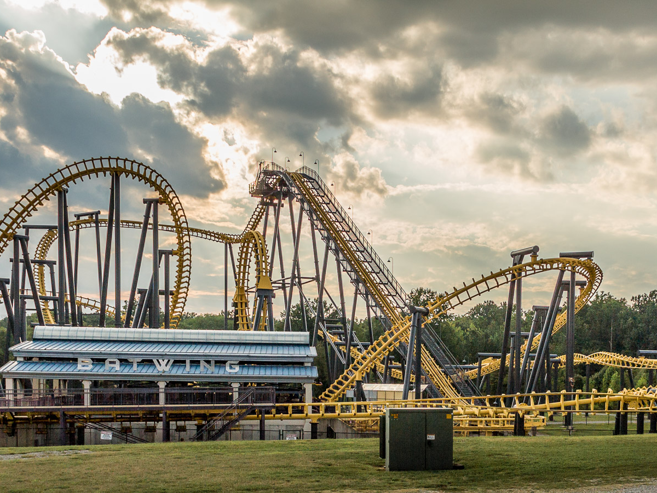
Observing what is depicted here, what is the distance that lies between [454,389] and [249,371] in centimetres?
1040

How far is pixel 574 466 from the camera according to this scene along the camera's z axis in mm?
17047

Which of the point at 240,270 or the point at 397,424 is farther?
the point at 240,270

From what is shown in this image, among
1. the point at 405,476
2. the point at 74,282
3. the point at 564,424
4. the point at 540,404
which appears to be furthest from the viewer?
the point at 74,282

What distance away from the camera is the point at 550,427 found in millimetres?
38070

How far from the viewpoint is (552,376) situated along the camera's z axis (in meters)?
54.6

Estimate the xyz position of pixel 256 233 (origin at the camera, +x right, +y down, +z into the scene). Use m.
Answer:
(-4.39, -0.82, 48.68)

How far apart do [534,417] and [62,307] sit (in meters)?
27.4

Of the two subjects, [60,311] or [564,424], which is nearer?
[564,424]

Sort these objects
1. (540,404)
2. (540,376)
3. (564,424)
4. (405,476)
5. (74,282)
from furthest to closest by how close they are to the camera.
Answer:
(540,376) → (74,282) → (564,424) → (540,404) → (405,476)

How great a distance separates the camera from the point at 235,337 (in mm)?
38118

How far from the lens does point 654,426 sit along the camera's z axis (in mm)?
31421

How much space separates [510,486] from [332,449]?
8.06 m

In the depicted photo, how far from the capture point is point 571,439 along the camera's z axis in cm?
2371

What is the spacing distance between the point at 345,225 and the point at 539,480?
28352 mm

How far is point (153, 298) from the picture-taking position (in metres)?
40.1

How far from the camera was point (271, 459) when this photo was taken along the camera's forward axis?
757 inches

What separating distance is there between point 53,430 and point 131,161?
47.5ft

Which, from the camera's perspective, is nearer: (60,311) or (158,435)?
(158,435)

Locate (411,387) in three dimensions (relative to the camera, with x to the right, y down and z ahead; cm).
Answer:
(457, 770, 4246)

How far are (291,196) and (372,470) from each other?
30.1 metres

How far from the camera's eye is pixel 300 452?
21.0 meters

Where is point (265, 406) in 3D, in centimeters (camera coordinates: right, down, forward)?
(-242, 617, 3051)
